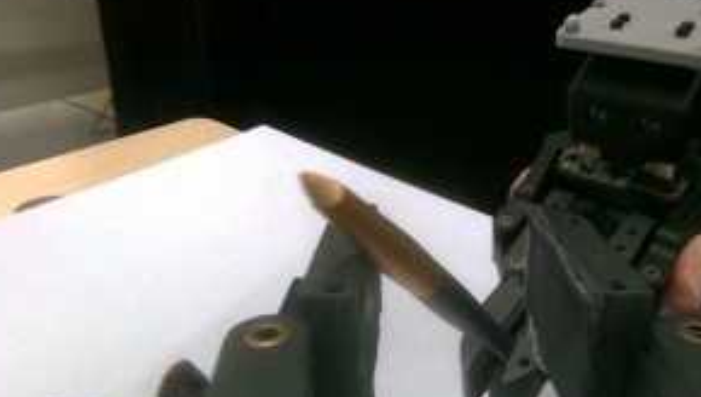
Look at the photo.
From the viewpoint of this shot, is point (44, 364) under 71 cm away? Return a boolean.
true

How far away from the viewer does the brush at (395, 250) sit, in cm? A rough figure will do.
approximately 8 cm

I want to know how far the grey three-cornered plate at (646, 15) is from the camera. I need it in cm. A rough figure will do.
approximately 17 cm

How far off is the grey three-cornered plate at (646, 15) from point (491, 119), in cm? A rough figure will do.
approximately 89 cm

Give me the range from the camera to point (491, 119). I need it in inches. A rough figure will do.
approximately 41 in

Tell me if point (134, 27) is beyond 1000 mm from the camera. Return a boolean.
true

